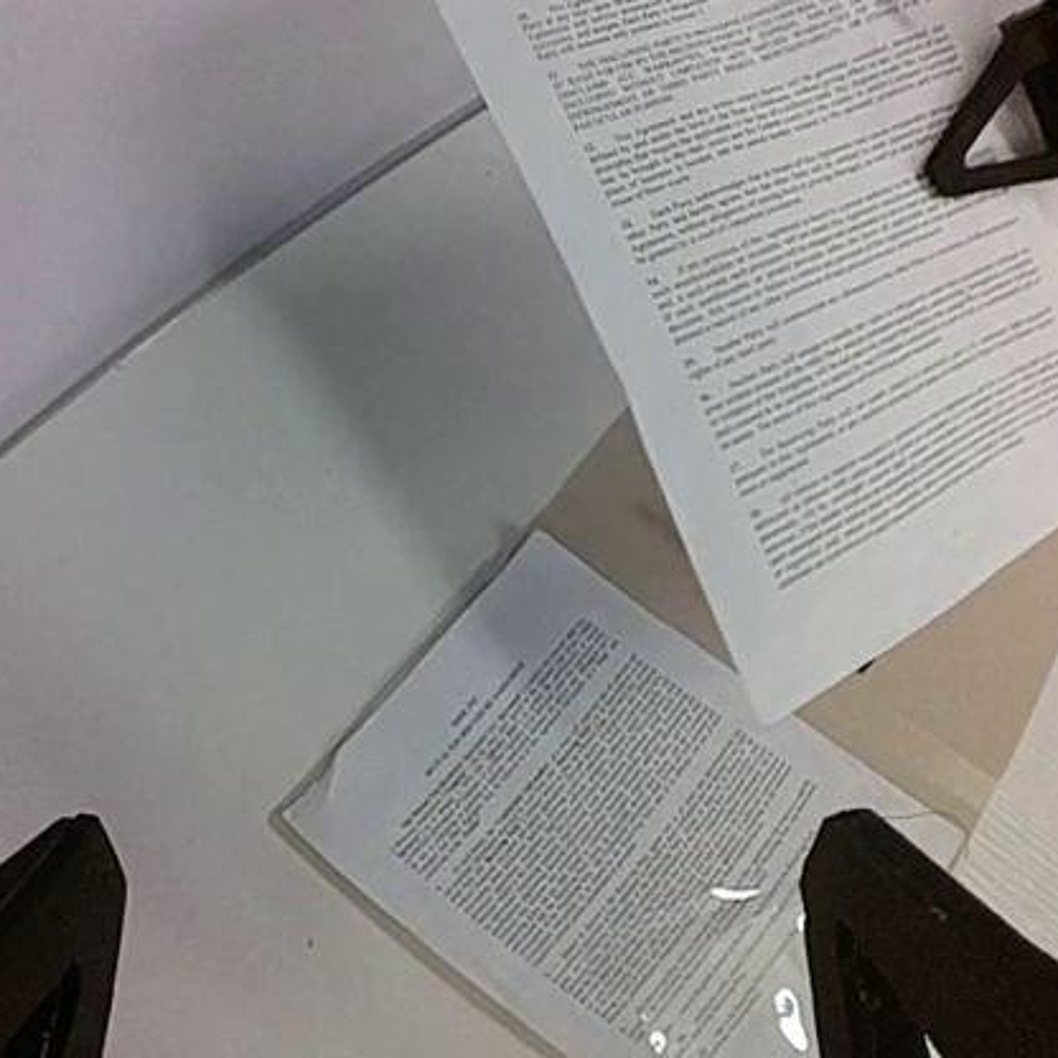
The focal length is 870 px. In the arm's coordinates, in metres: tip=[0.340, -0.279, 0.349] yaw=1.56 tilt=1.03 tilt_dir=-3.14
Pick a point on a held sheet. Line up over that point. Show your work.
Held sheet: pixel (817, 270)
Going straight down, the gripper lands at: (480, 930)
Gap right in the image ~ 0.123 m
Gap up in the image ~ 0.198 m
Image right, in the arm's axes = (cos(yaw), sin(yaw)) = (cos(1.56), sin(1.56)) = (0.011, 1.000)
Image up, in the arm's axes = (-sin(yaw), cos(yaw)) = (-1.000, 0.011)
Move = gap right * image right + gap up * image up = 0.123 * (0.011, 1.000) + 0.198 * (-1.000, 0.011) = (-0.197, 0.125) m
Goal = tip + move = (0.340, -0.279) + (-0.197, 0.125) = (0.143, -0.154) m
Length of the move = sqrt((-0.197)**2 + 0.125**2) = 0.233 m
Lined up before the move (within 0.02 m)? 0.233 >= 0.02, so no
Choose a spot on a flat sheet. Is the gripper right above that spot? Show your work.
Flat sheet: pixel (588, 830)
Going straight down, the gripper lands at: (480, 930)
Gap right in the image ~ 0.054 m
Gap up in the image ~ 0.051 m
Image right, in the arm's axes = (cos(yaw), sin(yaw)) = (cos(1.56), sin(1.56)) = (0.011, 1.000)
Image up, in the arm's axes = (-sin(yaw), cos(yaw)) = (-1.000, 0.011)
Move = gap right * image right + gap up * image up = 0.054 * (0.011, 1.000) + 0.051 * (-1.000, 0.011) = (-0.050, 0.055) m
Goal = tip + move = (0.340, -0.279) + (-0.050, 0.055) = (0.290, -0.224) m
Length of the move = sqrt((-0.050)**2 + 0.055**2) = 0.074 m
Lined up (within 0.02 m)? 0.074 >= 0.02, so no
